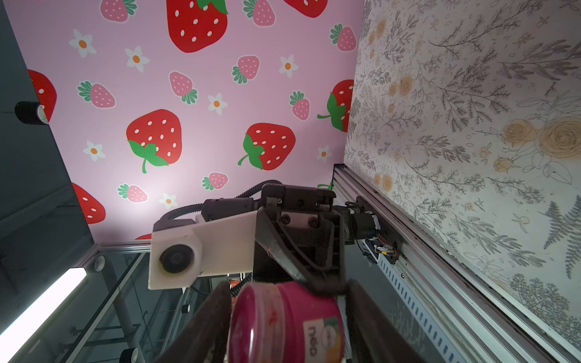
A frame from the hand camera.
I need to move sideways to line up with the pink paint jar, and the move is 1mm to the left.
The distance from the camera to the pink paint jar is 77mm.
